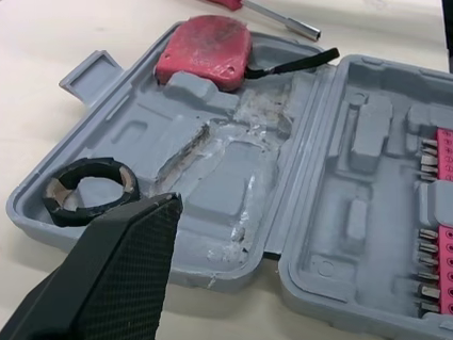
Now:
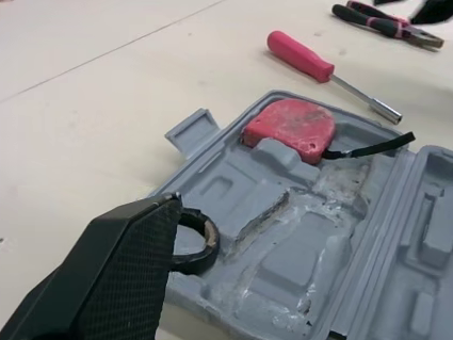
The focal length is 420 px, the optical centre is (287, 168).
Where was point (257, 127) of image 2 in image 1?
[167, 63]
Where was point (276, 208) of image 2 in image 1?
[196, 142]
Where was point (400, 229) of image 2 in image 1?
[326, 141]
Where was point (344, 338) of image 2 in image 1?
[279, 256]
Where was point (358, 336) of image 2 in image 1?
[293, 251]
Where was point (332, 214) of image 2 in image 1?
[257, 140]
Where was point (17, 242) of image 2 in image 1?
out of view
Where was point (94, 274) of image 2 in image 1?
on the gripper
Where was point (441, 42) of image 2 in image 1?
out of view
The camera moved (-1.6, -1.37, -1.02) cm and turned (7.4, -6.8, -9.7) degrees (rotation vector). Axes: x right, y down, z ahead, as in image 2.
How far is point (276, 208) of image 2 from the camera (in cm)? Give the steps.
In image 1: (196, 142)
Lens distortion: small
Without the rotation = (196, 142) rotated by (-7.4, 6.8, 9.7) degrees = (248, 186)
Parallax in x = 248 - 276 = -28 px
Pixels from centre = 248 - 287 = -39 px
Depth = (focal length * move right - pixels from centre * move ahead) / parallax = (420 * (-1.6) - (-39) * (-1.02)) / (-28) = (-672 - 39.78) / (-28) = -711.78 / (-28) = 25.4 cm
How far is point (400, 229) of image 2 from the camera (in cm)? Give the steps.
In image 1: (326, 141)
Lens distortion: small
Without the rotation = (326, 141) rotated by (-7.4, 6.8, 9.7) degrees = (376, 207)
Parallax in x = 376 - 400 = -24 px
Pixels from centre = 376 - 287 = 89 px
Depth = (focal length * move right - pixels from centre * move ahead) / parallax = (420 * (-1.6) - 89 * (-1.02)) / (-24) = (-672 - (-90.78)) / (-24) = -581.22 / (-24) = 24.2 cm
